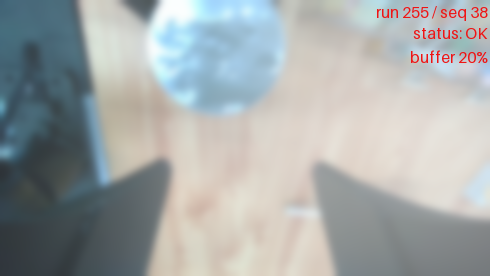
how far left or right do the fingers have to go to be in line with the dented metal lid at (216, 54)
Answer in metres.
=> From here, 0.016 m to the left.
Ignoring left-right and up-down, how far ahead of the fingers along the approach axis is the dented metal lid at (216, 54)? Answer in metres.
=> 0.055 m or so.
